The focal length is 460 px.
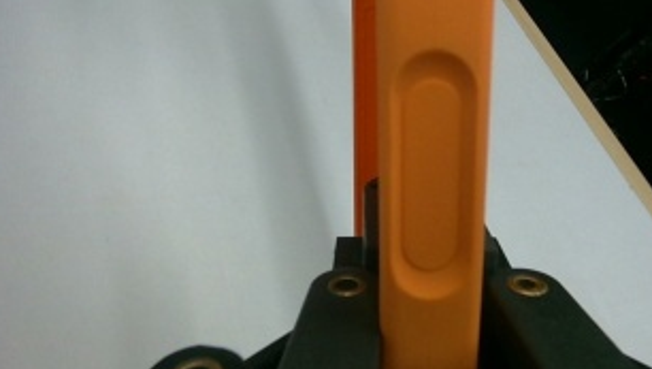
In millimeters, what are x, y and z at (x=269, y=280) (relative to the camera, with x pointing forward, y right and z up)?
(194, -23, -39)

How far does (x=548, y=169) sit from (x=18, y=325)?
335 mm

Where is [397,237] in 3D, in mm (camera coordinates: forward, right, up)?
(58, 9, -7)

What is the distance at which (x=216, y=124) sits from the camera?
229mm

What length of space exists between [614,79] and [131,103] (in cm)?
203.4

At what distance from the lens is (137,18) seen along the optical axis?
9.75 inches

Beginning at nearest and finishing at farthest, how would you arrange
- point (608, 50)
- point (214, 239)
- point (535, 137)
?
point (214, 239)
point (535, 137)
point (608, 50)

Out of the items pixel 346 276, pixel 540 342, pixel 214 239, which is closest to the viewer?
pixel 540 342

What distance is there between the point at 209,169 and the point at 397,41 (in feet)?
0.565

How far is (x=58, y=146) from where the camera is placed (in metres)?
0.190

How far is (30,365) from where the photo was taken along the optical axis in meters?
0.146

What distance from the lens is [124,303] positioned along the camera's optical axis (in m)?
0.166

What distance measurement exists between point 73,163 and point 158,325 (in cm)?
7.3

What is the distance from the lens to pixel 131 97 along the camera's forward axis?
0.714 ft

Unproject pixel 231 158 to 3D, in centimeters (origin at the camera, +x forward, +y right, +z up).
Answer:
(22.1, -4.3, 1.2)

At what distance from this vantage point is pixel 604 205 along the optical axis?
351 mm

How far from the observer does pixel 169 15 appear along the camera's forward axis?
25.9 cm

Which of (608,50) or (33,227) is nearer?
(33,227)

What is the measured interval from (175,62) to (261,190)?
82 mm

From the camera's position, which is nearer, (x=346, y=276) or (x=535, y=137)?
(x=346, y=276)

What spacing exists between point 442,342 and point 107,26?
0.769 feet

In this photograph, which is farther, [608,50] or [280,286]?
[608,50]

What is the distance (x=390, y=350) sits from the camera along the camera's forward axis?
6.2 cm
